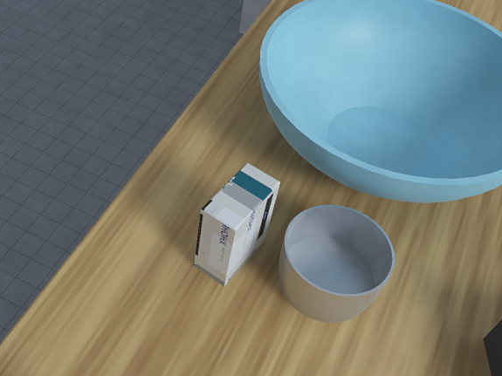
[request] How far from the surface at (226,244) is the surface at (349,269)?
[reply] 8.0 cm
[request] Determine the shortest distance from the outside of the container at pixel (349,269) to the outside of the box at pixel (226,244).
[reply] 1.3 cm
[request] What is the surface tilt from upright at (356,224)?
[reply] 2°
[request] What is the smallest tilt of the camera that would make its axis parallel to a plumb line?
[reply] 41°
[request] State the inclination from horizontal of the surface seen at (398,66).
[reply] 41°
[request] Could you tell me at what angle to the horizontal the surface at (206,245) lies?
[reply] 90°
